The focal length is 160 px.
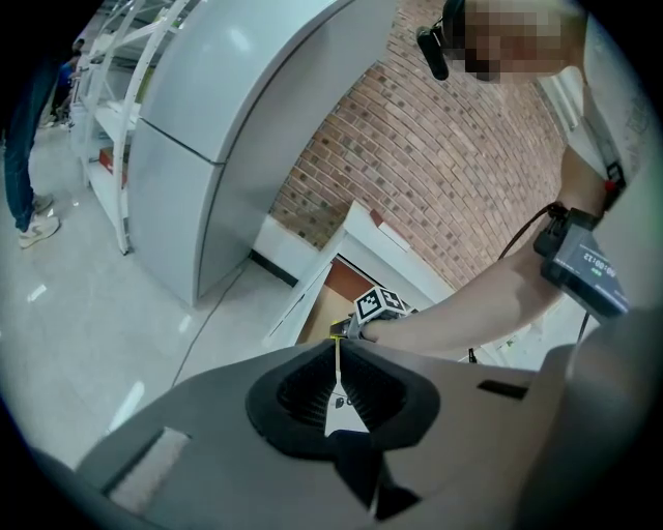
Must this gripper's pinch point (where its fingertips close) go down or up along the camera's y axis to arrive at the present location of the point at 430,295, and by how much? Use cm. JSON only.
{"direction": "down", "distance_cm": 4.2}

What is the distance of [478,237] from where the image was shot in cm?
83.9

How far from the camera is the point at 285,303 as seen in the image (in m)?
0.998

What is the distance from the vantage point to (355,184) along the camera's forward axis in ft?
2.677

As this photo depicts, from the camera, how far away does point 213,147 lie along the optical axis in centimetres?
25.7

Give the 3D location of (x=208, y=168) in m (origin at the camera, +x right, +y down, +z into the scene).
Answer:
(-0.300, -0.227, 0.282)

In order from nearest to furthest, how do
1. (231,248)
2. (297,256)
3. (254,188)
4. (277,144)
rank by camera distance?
(277,144) → (254,188) → (231,248) → (297,256)

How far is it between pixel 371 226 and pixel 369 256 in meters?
0.224

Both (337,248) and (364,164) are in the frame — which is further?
(364,164)

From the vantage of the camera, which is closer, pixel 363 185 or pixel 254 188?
pixel 254 188

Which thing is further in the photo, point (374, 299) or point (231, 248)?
point (231, 248)

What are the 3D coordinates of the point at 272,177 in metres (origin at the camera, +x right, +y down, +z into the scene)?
(-0.277, -0.386, 0.635)

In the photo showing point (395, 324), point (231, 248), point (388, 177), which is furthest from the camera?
point (388, 177)

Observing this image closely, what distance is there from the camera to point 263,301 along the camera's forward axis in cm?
90.6

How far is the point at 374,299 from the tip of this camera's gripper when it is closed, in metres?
0.213

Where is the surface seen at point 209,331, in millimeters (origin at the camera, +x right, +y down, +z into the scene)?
(-584, 327, 588)

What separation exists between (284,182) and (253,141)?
51.5cm

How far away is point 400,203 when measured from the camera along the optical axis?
83.0 cm

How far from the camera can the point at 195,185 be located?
303 mm

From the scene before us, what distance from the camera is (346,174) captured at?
31.27 inches

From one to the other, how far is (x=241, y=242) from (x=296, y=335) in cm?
70.6

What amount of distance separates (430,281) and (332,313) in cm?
42.8

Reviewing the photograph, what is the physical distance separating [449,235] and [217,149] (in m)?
1.179

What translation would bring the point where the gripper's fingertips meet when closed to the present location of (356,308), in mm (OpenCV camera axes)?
(41, 47, 217)

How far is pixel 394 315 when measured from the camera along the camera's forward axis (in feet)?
0.953

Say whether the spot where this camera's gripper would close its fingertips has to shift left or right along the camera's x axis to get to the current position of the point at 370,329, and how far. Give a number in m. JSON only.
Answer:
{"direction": "right", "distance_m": 0.062}

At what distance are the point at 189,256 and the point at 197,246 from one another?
0.180ft
